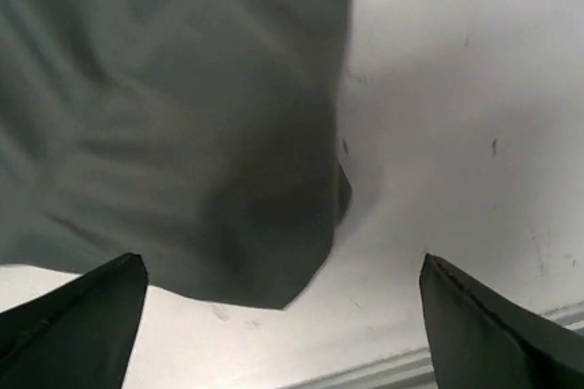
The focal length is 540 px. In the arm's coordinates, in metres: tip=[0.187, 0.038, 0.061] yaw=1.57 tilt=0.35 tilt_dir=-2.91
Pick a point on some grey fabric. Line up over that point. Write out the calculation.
Grey fabric: pixel (106, 51)
Spot straight below the gripper: (300, 180)
Offset right in the picture ≈ -0.063 m
Offset up in the picture ≈ 0.046 m
Picture right, in the arm's axes = (cos(yaw), sin(yaw)) = (cos(1.57), sin(1.57)) = (0.001, 1.000)
Picture up, in the arm's axes = (-sin(yaw), cos(yaw)) = (-1.000, 0.001)
Move = offset right · picture right + offset up · picture up = -0.063 · (0.001, 1.000) + 0.046 · (-1.000, 0.001) = (-0.046, -0.063) m
Goal = tip + move = (0.187, 0.038) + (-0.046, -0.063) = (0.141, -0.025) m
Length of the move = √((-0.046)² + (-0.063)²) = 0.078 m
Already lined up (within 0.02 m)? 0.078 ≥ 0.02, so no
